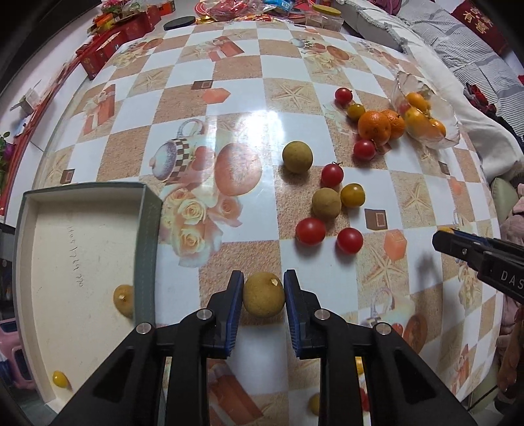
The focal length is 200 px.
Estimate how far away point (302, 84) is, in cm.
20.6
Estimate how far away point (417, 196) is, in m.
0.179
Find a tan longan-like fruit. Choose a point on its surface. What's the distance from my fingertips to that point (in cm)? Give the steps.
Where the fingertips would meet: at (263, 276), depth: about 13.1 cm
Tan longan-like fruit: at (263, 294), depth: about 10.0 cm
Forward = object depth - fingertip depth = 10.0 - 13.1 = -3.1 cm
Right of the fingertips: about 0.0 cm
Down from the fingertips: about 0.1 cm
Straight-line distance = sqrt(forward^2 + right^2 + down^2) = sqrt((-3.1)^2 + 0.0^2 + 0.1^2) = 3.1 cm
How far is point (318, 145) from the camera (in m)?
0.182
